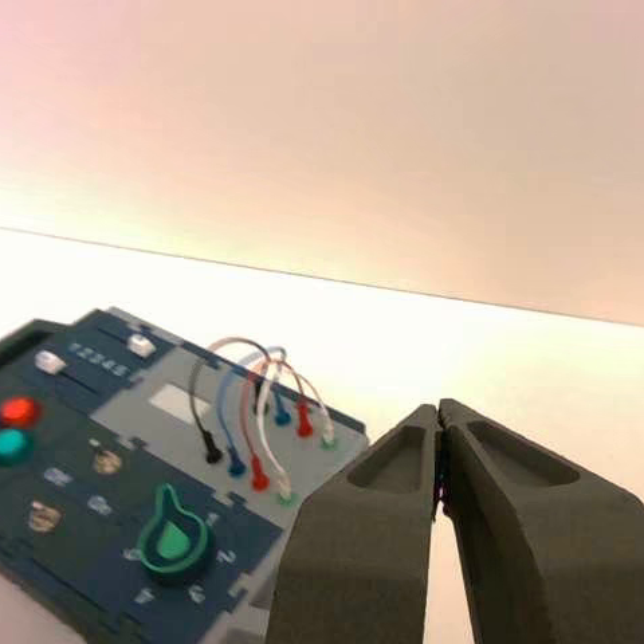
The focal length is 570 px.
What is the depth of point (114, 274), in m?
0.747
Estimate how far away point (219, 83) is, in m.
0.622
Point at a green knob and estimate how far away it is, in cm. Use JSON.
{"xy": [173, 542], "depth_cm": 36.2}
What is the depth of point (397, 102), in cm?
59.8
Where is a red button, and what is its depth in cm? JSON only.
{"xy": [19, 409], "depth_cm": 45.4}
